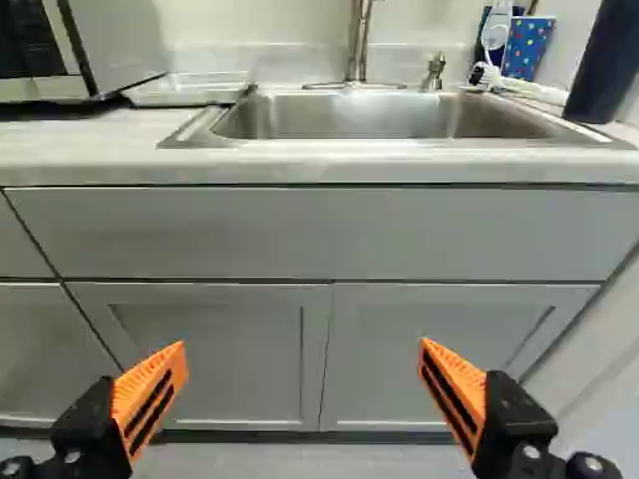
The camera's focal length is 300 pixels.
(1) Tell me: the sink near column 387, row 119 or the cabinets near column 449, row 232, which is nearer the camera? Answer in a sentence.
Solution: Of the two, the sink near column 387, row 119 and the cabinets near column 449, row 232, the one nearest the camera is the cabinets.
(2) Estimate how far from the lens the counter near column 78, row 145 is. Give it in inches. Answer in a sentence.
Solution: From where the picture was taken, the counter near column 78, row 145 is about 15.6 in away.
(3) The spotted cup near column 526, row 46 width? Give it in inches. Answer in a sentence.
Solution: A gripper closing on the spotted cup near column 526, row 46 needs an opening of about 3.2 in.
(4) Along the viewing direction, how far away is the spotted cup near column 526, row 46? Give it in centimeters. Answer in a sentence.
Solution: Relative to the camera, the spotted cup near column 526, row 46 sits at a depth of 62.7 cm.
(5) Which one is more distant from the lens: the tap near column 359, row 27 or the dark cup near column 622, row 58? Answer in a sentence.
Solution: Given the tap near column 359, row 27 and the dark cup near column 622, row 58, the farther one from the lens is the tap.
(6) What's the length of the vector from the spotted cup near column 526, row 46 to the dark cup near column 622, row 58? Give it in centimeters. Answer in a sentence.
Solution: The Euclidean distance from the spotted cup near column 526, row 46 to the dark cup near column 622, row 58 measures 28.3 cm.
